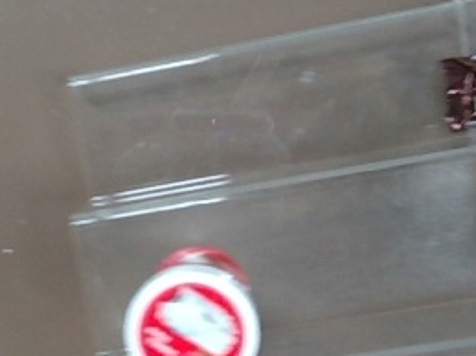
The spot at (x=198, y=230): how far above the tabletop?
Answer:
It's 8.7 centimetres up.
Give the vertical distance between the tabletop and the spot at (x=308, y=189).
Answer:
It's 8.8 centimetres up.
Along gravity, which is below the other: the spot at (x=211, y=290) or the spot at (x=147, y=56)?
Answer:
It's the spot at (x=147, y=56).
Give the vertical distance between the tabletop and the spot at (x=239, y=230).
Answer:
Its height is 8.7 centimetres.
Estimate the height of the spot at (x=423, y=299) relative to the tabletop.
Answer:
Its height is 8.5 centimetres.
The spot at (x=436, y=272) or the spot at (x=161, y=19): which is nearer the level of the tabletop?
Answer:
The spot at (x=161, y=19) is lower.
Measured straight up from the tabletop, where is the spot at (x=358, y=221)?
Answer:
Its height is 8.7 centimetres.
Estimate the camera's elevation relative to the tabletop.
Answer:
It's 46.0 centimetres up.
